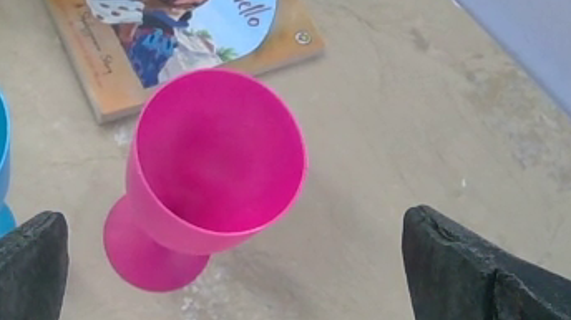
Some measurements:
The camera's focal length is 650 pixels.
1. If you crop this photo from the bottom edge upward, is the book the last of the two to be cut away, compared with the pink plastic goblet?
yes
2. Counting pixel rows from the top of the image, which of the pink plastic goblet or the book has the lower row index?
the book
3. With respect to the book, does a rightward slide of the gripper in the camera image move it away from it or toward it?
away from it
